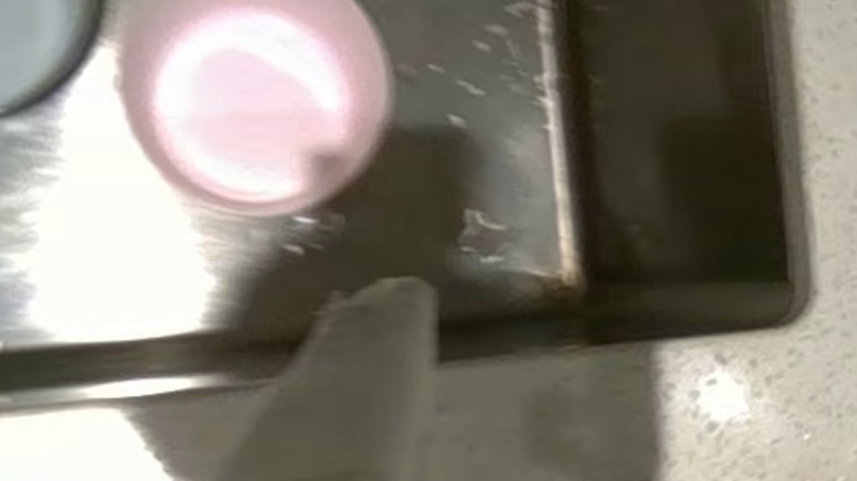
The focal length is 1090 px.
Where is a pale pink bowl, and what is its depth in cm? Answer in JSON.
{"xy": [256, 93], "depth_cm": 53.7}
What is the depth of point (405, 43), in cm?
56.2
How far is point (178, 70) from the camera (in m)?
0.53
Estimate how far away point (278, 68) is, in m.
0.54
